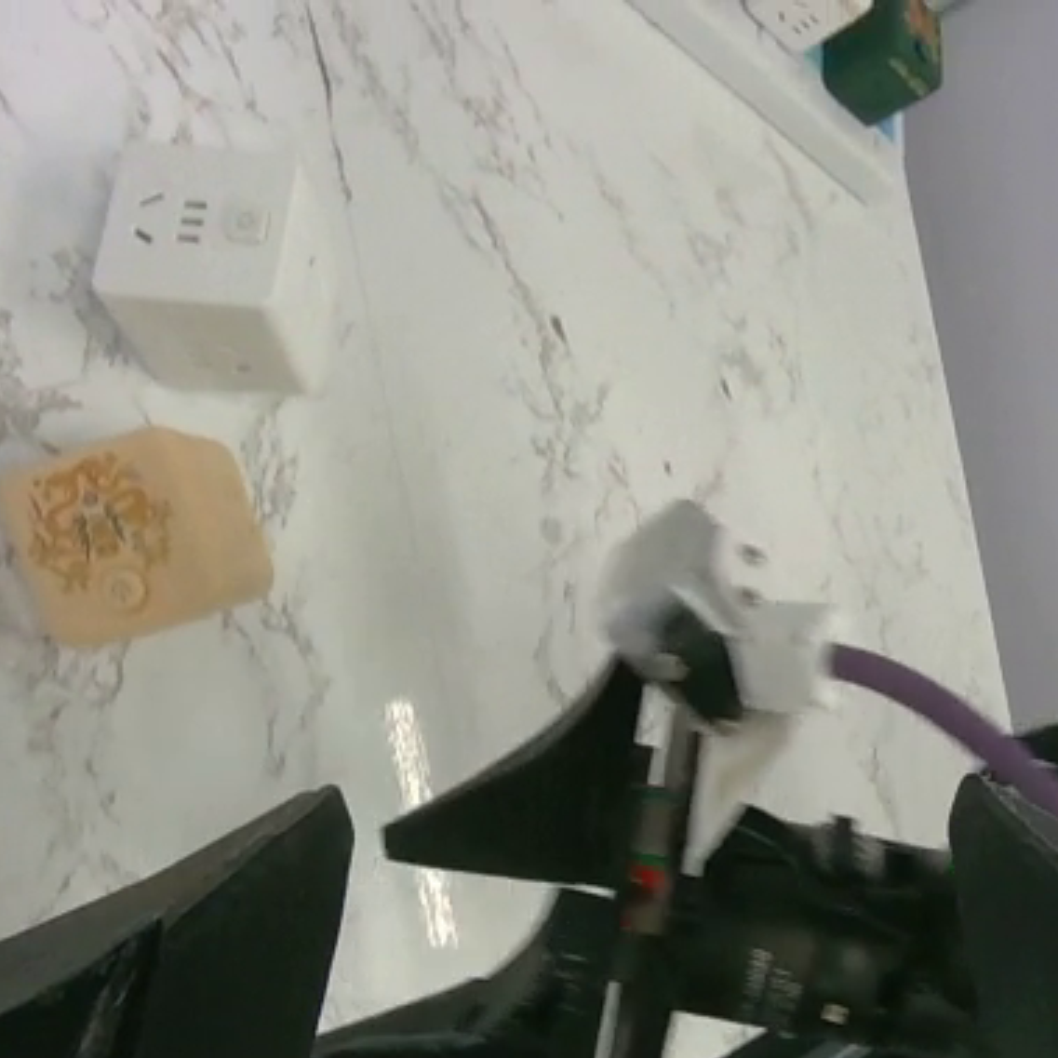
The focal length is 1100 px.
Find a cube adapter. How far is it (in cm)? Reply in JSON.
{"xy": [210, 266], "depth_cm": 34.6}
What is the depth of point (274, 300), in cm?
34.6
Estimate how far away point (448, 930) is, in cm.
45.8
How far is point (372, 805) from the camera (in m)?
0.44
